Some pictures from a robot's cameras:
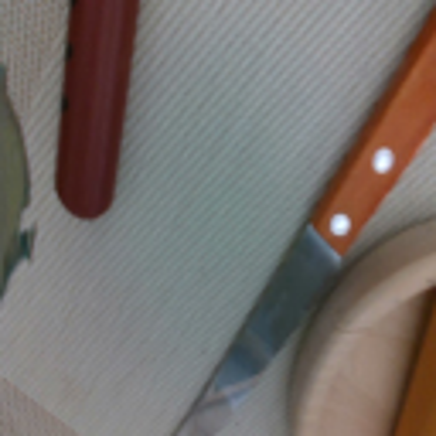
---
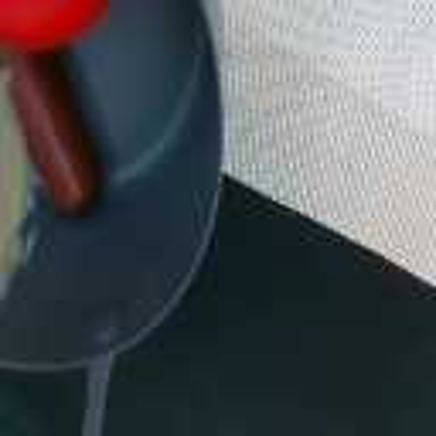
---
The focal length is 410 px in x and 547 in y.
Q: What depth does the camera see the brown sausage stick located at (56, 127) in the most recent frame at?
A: Approximately 15.4 centimeters.
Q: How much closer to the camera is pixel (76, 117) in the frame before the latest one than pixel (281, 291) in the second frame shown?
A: 4.5 centimeters.
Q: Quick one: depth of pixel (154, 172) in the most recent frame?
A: Approximately 16.4 centimeters.
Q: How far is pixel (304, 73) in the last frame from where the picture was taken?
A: Approximately 15.1 centimeters.
